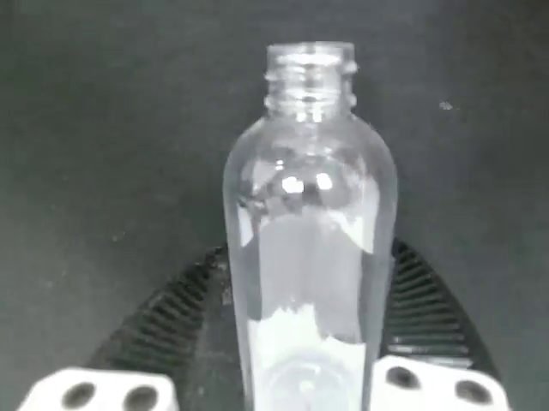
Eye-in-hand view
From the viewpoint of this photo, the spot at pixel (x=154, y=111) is 11 cm away.
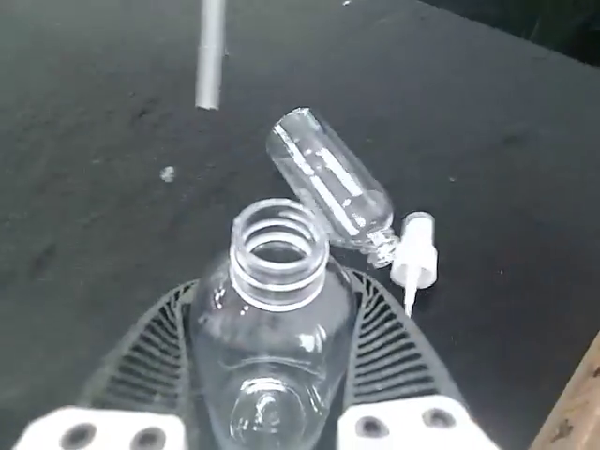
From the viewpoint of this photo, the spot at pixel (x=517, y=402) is 20 cm away.
